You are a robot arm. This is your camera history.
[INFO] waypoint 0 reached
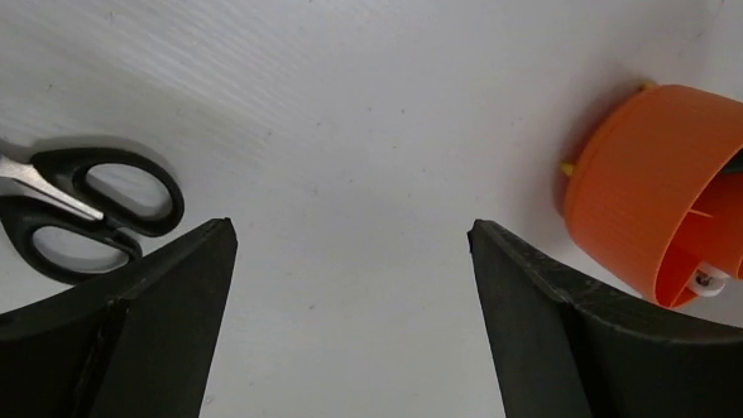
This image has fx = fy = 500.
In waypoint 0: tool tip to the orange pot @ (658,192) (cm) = 23.5
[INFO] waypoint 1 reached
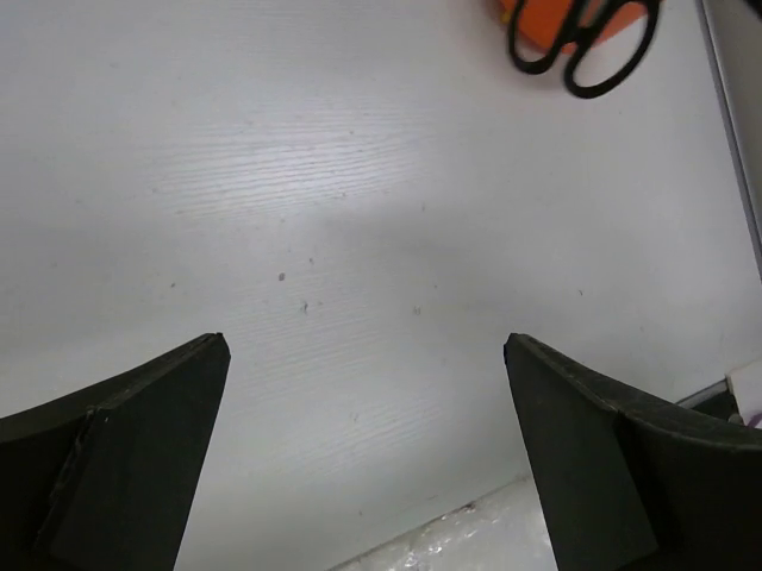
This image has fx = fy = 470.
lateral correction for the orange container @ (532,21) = right
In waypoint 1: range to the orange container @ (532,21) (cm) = 40.6
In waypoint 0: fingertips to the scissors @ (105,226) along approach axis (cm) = 3.3
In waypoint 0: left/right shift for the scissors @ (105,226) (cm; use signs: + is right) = -10.7
